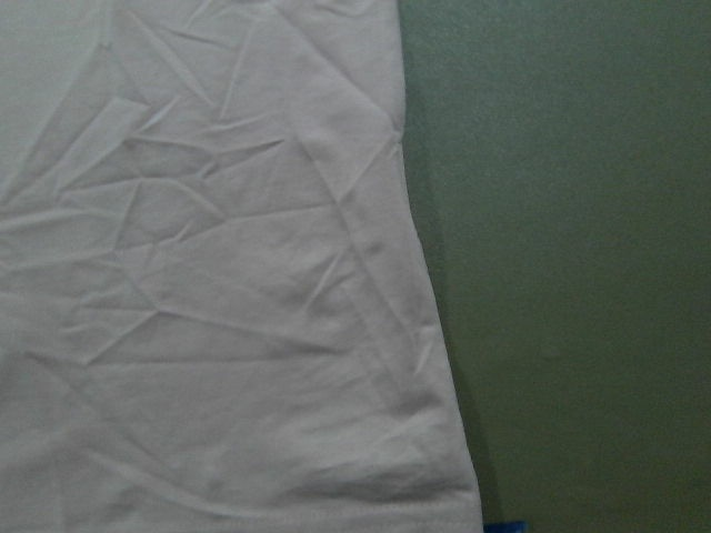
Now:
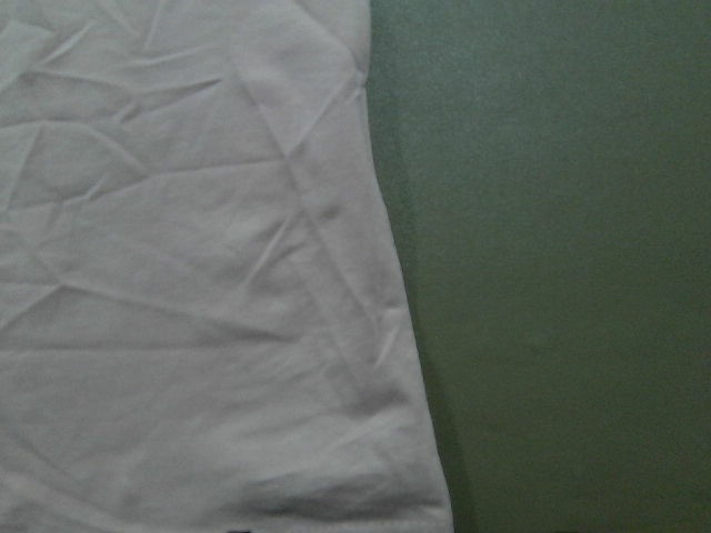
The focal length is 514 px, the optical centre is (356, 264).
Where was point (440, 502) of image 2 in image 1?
[469, 487]
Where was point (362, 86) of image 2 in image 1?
[399, 142]
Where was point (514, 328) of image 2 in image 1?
[531, 342]
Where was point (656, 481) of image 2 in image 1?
[656, 472]
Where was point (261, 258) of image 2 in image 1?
[318, 286]
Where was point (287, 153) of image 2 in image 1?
[338, 200]
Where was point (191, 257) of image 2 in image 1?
[261, 285]
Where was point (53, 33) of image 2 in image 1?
[148, 107]
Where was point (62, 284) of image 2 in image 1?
[159, 310]
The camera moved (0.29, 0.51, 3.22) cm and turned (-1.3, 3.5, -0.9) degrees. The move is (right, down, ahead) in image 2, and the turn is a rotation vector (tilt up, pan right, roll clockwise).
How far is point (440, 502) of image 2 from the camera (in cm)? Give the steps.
Match in image 1: (469, 487)
Lens distortion: small
With the camera's turn undone = (469, 487) rotated by (1.3, -3.5, 0.9) degrees = (432, 472)
Parallax in y = 472 - 502 = -30 px
Pixels from centre = 472 - 264 = 208 px
Depth = (focal length × move down - pixels from centre × move ahead) / parallax = (514 × 0.51 - 208 × 3.22) / (-30) = (262.14 - 669.76) / (-30) = -407.62 / (-30) = 13.6 cm
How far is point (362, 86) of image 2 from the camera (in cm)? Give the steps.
Match in image 1: (399, 142)
Lens distortion: small
With the camera's turn undone = (399, 142) rotated by (1.3, -3.5, 0.9) degrees = (370, 130)
Parallax in y = 130 - 86 = 44 px
Pixels from centre = 130 - 264 = -134 px
Depth = (focal length × move down - pixels from centre × move ahead) / parallax = (514 × 0.51 - (-134) × 3.22) / 44 = (262.14 - (-431.48)) / 44 = 693.62 / 44 = 15.8 cm
